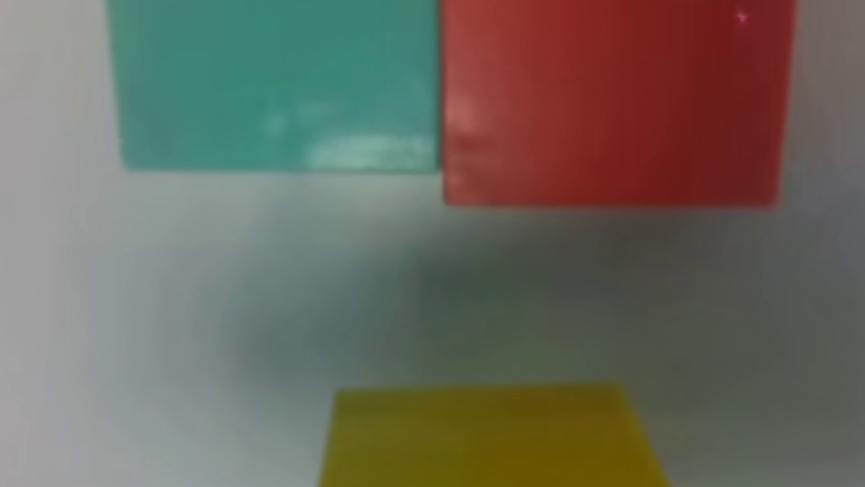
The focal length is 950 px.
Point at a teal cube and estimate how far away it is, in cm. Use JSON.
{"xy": [267, 54], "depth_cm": 11.3}
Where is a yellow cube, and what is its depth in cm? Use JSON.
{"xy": [495, 486], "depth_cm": 11.3}
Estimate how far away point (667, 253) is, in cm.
15.4
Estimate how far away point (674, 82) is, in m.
0.111
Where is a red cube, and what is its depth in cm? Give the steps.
Position in the image: (620, 69)
Opposite edges: (441, 74), (788, 74)
Apparent size = 788 - 441 = 347 px
Physical size: about 4.0 cm
Depth = focal length * physical size / apparent size = 950 * 4.0 / 347 = 11.0 cm
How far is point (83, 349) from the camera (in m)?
0.168
